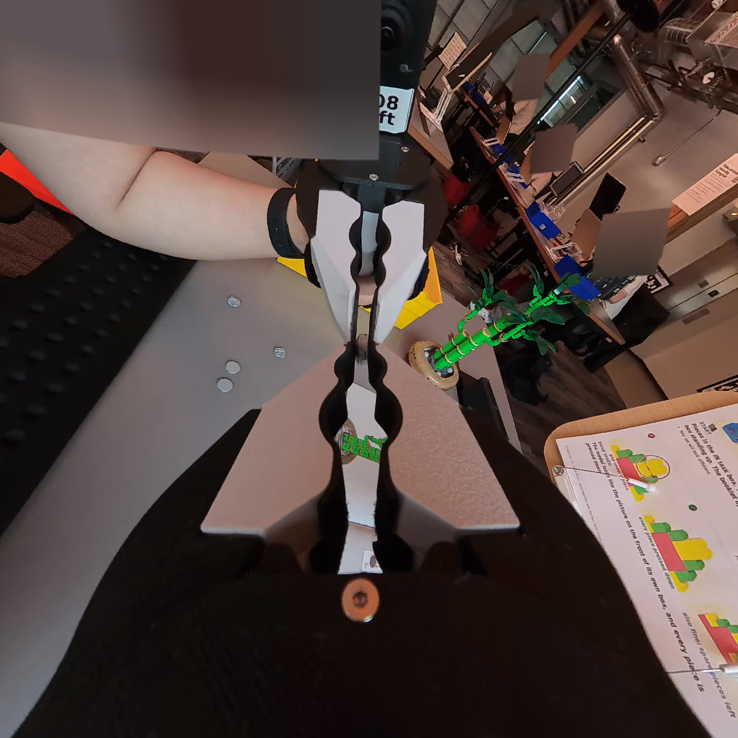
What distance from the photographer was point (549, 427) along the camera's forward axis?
2.551 m

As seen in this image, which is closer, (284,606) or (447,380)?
(284,606)

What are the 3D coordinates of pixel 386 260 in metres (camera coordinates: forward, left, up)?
(0.172, -0.009, 0.058)

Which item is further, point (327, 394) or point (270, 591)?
point (327, 394)

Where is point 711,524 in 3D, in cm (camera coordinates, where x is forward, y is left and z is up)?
(32.8, -34.7, -15.7)

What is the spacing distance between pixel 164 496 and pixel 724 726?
45.9 centimetres

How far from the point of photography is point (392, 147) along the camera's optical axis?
0.218 meters

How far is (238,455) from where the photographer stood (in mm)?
80

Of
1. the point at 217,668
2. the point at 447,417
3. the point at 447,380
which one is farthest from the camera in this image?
the point at 447,380

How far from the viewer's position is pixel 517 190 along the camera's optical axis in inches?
125.81

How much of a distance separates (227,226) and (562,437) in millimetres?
501

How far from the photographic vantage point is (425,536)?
0.068 meters

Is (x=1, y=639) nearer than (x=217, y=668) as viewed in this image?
No

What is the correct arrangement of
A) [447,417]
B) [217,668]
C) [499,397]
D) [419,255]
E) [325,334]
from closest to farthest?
[217,668]
[447,417]
[419,255]
[325,334]
[499,397]

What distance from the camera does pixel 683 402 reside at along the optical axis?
40.7cm

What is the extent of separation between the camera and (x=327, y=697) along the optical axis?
0.132ft

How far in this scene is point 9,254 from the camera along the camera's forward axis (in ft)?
3.171

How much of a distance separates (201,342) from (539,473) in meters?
0.385

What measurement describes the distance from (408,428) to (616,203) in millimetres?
2632

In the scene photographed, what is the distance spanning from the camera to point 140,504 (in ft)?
0.869

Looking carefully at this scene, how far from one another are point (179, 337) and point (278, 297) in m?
0.166

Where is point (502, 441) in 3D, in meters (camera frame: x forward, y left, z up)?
(0.084, -0.035, -0.019)
